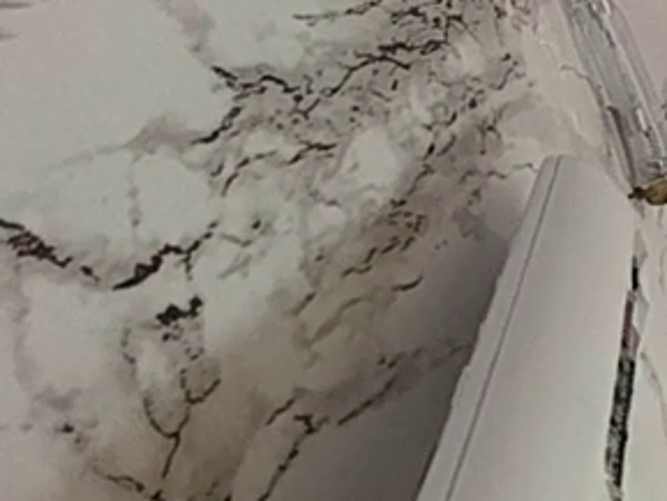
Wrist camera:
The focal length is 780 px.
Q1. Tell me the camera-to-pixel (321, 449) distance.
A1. roughly 105 millimetres

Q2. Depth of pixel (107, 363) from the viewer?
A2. roughly 85 millimetres

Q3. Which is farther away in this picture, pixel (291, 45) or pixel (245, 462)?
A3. pixel (291, 45)

